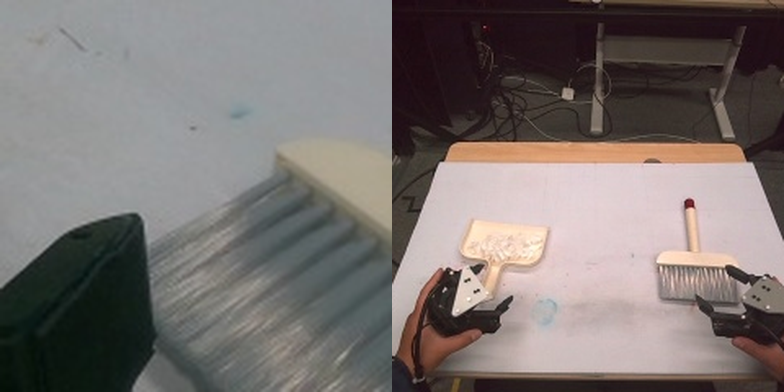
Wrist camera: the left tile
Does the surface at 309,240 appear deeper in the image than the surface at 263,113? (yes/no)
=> no
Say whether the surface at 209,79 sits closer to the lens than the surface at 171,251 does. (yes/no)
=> no
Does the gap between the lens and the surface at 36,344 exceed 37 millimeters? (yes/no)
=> yes
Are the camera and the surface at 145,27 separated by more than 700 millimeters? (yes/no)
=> no
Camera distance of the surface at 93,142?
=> Roughly 239 millimeters.
